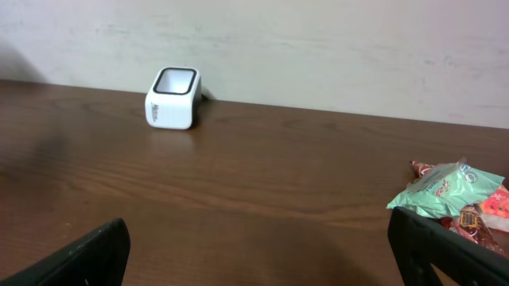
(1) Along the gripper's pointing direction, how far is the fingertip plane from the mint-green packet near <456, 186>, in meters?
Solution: 0.196 meters
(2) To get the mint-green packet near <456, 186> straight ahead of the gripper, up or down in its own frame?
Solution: Down
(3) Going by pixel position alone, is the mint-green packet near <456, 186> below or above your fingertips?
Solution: Above
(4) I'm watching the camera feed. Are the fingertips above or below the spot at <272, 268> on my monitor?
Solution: Above
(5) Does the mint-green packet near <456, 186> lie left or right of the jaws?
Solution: Right
